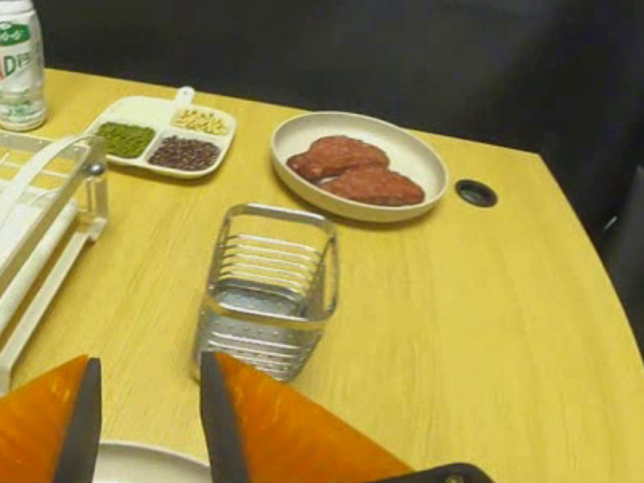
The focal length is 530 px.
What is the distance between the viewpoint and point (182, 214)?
457 mm

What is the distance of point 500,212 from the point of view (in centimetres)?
57.8

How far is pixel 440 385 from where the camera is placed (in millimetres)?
367

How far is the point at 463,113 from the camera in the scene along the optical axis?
2.570 ft

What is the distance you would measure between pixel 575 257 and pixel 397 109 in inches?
15.17

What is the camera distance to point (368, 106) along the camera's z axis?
771 millimetres

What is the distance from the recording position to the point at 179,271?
0.40 metres

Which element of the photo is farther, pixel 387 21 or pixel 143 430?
pixel 387 21

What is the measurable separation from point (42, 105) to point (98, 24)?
0.776ft

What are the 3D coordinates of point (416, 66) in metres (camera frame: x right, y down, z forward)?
(0.152, -0.283, 0.732)

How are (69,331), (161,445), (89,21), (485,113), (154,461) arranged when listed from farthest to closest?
(485,113), (89,21), (69,331), (161,445), (154,461)

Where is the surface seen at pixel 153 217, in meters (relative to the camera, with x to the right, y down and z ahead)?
(-0.147, -0.023, 0.446)

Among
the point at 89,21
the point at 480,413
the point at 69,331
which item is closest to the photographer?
the point at 69,331

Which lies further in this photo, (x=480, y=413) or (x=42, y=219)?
(x=480, y=413)

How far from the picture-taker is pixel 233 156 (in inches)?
21.84

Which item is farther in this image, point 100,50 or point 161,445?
point 100,50

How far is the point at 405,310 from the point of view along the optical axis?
1.390ft

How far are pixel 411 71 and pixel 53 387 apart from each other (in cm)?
72.9

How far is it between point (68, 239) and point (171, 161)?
160 millimetres

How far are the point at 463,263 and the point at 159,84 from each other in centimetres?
53.0

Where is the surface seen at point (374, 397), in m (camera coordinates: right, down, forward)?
(0.042, 0.122, 0.348)

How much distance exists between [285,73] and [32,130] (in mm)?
377

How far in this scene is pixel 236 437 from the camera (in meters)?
0.11
